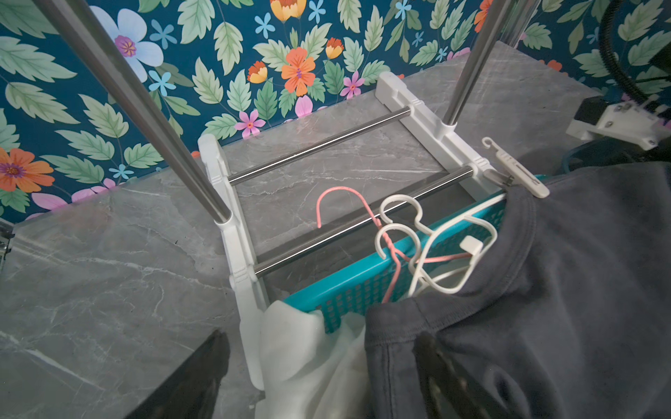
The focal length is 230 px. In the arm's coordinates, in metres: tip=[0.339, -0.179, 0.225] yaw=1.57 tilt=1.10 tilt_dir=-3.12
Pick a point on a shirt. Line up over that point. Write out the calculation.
Shirt: pixel (562, 290)
Spot straight below the gripper: (331, 366)
Error right in the image ≈ 0.163 m
Error up in the image ≈ 0.037 m
Image right, in the arm's axes = (cos(yaw), sin(yaw)) = (cos(1.57), sin(1.57)) = (0.001, 1.000)
Image up, in the arm's axes = (-sin(yaw), cos(yaw)) = (-1.000, 0.001)
Move = error right × image right + error up × image up = 0.163 × (0.001, 1.000) + 0.037 × (-1.000, 0.001) = (-0.037, 0.163) m
Target = tip + move = (0.339, -0.179) + (-0.037, 0.163) = (0.302, -0.016) m
Length of the move = √((-0.037)² + 0.163²) = 0.167 m
Lined up to begin with (within 0.02 m)? 0.167 ≥ 0.02, so no
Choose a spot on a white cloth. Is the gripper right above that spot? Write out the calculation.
White cloth: pixel (302, 348)
Spot straight below the gripper: (331, 366)
Error right in the image ≈ -0.024 m
Error up in the image ≈ 0.011 m
Image right, in the arm's axes = (cos(yaw), sin(yaw)) = (cos(1.57), sin(1.57)) = (0.001, 1.000)
Image up, in the arm's axes = (-sin(yaw), cos(yaw)) = (-1.000, 0.001)
Move = error right × image right + error up × image up = -0.024 × (0.001, 1.000) + 0.011 × (-1.000, 0.001) = (-0.011, -0.024) m
Target = tip + move = (0.339, -0.179) + (-0.011, -0.024) = (0.328, -0.203) m
Length of the move = √((-0.011)² + (-0.024)²) = 0.026 m
Lined up (within 0.02 m)? 0.026 ≥ 0.02, so no
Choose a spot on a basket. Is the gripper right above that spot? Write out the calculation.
Basket: pixel (355, 294)
Spot straight below the gripper: (331, 366)
Error right in the image ≈ 0.024 m
Error up in the image ≈ 0.059 m
Image right, in the arm's axes = (cos(yaw), sin(yaw)) = (cos(1.57), sin(1.57)) = (0.001, 1.000)
Image up, in the arm's axes = (-sin(yaw), cos(yaw)) = (-1.000, 0.001)
Move = error right × image right + error up × image up = 0.024 × (0.001, 1.000) + 0.059 × (-1.000, 0.001) = (-0.059, 0.024) m
Target = tip + move = (0.339, -0.179) + (-0.059, 0.024) = (0.280, -0.155) m
Length of the move = √((-0.059)² + 0.024²) = 0.064 m
Lined up (within 0.02 m)? 0.064 ≥ 0.02, so no
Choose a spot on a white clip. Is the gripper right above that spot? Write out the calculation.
White clip: pixel (516, 170)
Spot straight below the gripper: (331, 366)
Error right in the image ≈ 0.190 m
Error up in the image ≈ 0.151 m
Image right, in the arm's axes = (cos(yaw), sin(yaw)) = (cos(1.57), sin(1.57)) = (0.001, 1.000)
Image up, in the arm's axes = (-sin(yaw), cos(yaw)) = (-1.000, 0.001)
Move = error right × image right + error up × image up = 0.190 × (0.001, 1.000) + 0.151 × (-1.000, 0.001) = (-0.151, 0.190) m
Target = tip + move = (0.339, -0.179) + (-0.151, 0.190) = (0.188, 0.011) m
Length of the move = √((-0.151)² + 0.190²) = 0.243 m
Lined up (within 0.02 m)? 0.243 ≥ 0.02, so no
